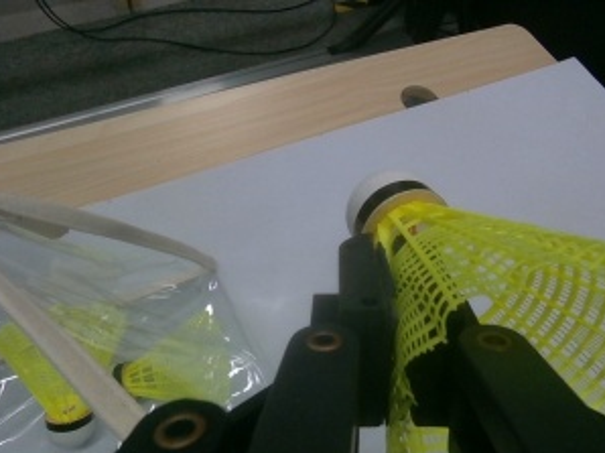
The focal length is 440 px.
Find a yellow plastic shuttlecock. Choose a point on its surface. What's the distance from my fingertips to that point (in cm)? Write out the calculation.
Where the fingertips would meet: pixel (379, 273), depth ≈ 11.4 cm
Yellow plastic shuttlecock: pixel (181, 370), depth ≈ 28.3 cm
Ahead = object depth - fingertip depth = 28.3 - 11.4 = 16.9 cm
Right of the fingertips ≈ -11.3 cm
Down from the fingertips ≈ 7.4 cm
Distance = √(ahead² + right² + down²) = √(16.9² + (-11.3)² + 7.4²) = 21.6 cm
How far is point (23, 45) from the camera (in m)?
1.243
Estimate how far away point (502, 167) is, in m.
0.473
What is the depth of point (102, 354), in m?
0.263
